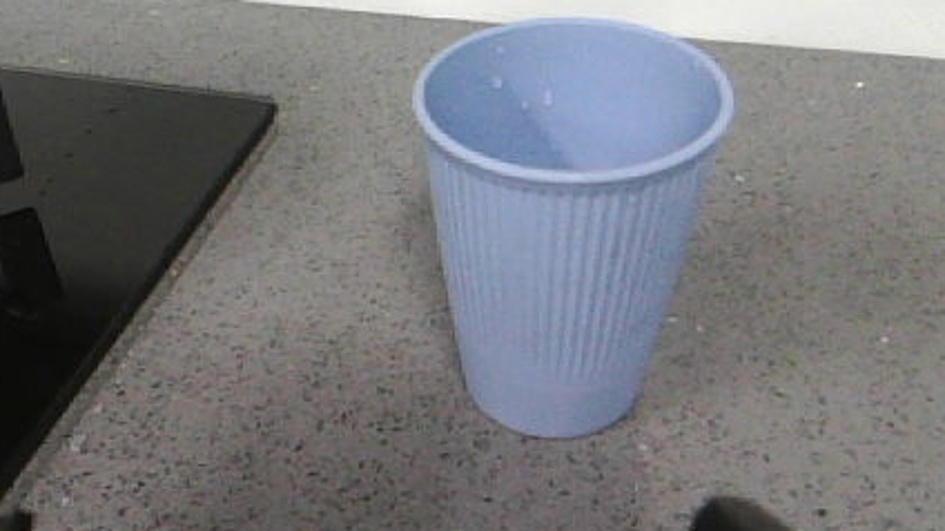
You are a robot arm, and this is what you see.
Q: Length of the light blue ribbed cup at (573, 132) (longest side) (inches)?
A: It's 4.6in long.
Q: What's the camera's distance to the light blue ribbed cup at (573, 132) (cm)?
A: It's 32.6cm away.
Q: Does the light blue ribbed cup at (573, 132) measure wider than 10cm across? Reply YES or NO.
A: NO
